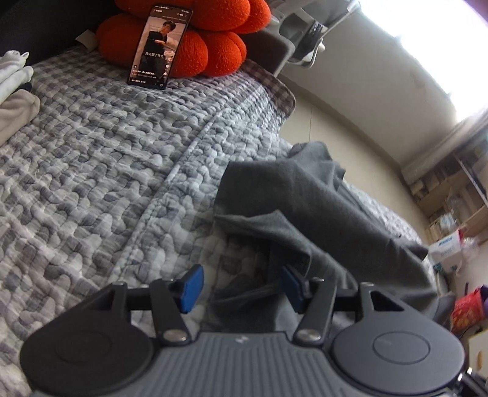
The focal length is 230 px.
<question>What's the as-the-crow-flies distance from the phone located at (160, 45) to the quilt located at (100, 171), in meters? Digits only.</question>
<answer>0.239</answer>
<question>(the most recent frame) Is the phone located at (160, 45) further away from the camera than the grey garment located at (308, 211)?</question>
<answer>yep</answer>
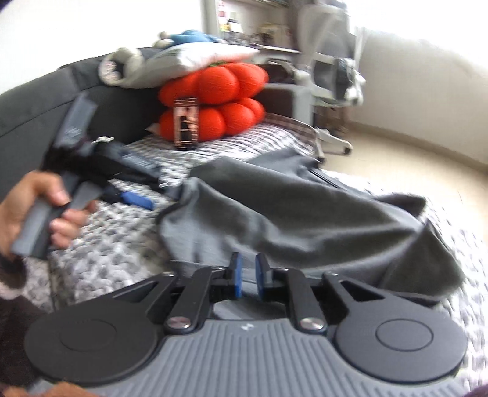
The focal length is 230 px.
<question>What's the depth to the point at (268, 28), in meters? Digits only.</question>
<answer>1.526</answer>
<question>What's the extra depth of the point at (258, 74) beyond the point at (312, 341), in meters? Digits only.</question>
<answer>0.567</answer>
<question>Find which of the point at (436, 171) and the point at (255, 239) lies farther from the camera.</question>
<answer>point at (436, 171)</answer>
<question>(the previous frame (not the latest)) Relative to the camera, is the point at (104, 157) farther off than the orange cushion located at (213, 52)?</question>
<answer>nope</answer>
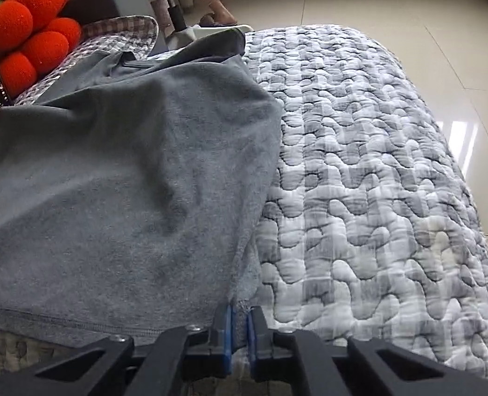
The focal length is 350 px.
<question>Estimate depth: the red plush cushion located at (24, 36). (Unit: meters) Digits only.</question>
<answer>0.600</answer>
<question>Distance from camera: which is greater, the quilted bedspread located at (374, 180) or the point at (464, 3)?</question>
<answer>point at (464, 3)</answer>
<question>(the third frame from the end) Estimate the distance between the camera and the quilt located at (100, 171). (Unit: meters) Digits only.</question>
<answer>0.196</answer>
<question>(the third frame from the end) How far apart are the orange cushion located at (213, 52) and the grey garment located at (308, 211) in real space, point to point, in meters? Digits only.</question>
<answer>0.352</answer>
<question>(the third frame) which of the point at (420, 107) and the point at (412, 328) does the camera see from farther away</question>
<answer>point at (420, 107)</answer>
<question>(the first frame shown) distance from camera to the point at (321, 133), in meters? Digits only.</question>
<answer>1.475</answer>
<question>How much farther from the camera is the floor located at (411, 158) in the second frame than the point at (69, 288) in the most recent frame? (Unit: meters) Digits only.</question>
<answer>1.134</answer>
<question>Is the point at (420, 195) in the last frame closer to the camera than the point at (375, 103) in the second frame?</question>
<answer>yep</answer>
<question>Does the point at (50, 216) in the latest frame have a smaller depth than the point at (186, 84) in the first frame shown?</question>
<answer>yep</answer>
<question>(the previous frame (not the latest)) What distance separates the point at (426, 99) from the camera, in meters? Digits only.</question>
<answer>1.303</answer>
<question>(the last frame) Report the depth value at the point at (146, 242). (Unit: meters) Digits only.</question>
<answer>0.221</answer>
